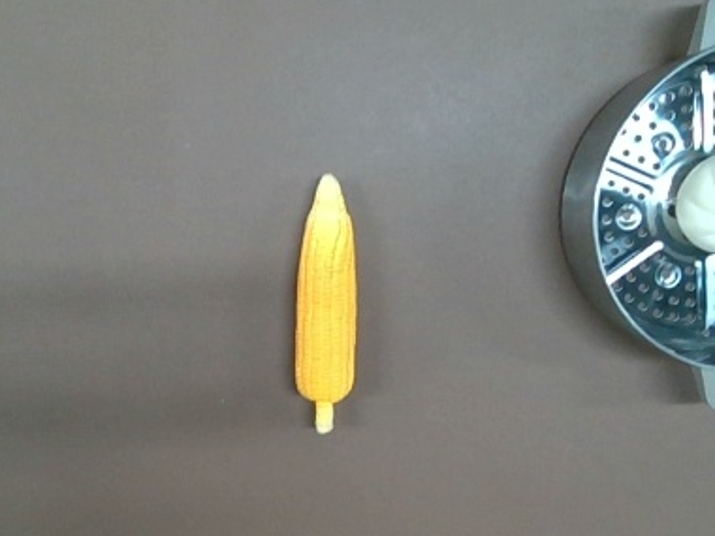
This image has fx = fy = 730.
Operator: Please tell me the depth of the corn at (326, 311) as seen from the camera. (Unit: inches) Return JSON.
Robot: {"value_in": 22.3}
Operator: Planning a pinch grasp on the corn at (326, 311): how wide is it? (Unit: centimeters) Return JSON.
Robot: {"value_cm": 4.7}
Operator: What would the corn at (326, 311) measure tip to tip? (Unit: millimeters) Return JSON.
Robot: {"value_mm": 209}
